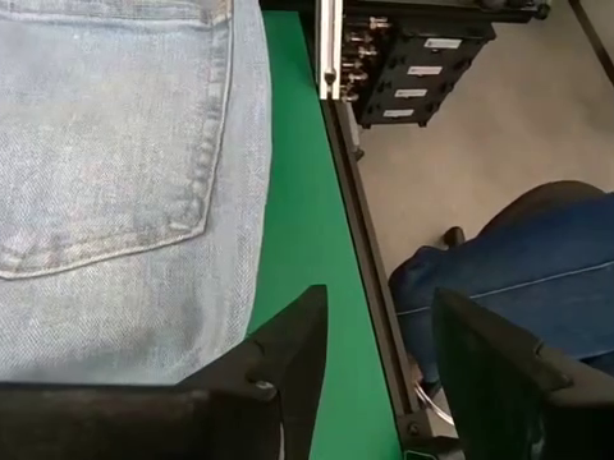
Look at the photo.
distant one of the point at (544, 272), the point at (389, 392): the point at (544, 272)
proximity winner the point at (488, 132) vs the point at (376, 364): the point at (376, 364)
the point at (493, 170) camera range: 149 centimetres
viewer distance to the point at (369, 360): 30 centimetres
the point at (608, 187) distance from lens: 159 centimetres
